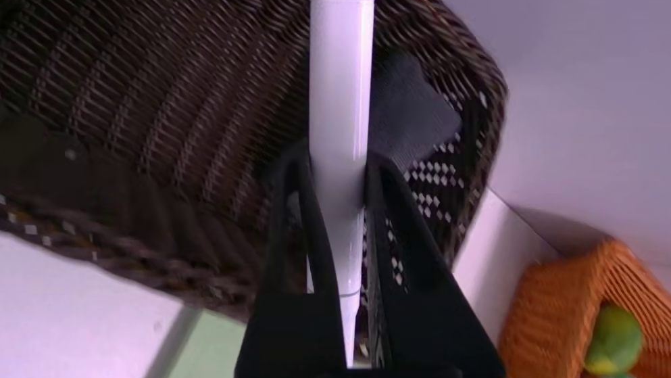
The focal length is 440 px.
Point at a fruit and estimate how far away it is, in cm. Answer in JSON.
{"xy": [613, 339], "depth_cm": 45.7}
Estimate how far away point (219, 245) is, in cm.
22.7
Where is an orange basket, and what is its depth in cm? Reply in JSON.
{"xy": [559, 326], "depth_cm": 39.6}
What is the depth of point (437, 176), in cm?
28.4
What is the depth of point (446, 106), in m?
0.273
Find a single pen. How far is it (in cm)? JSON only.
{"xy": [340, 96], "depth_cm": 12.1}
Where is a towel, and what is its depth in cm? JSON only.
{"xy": [411, 109], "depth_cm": 26.1}
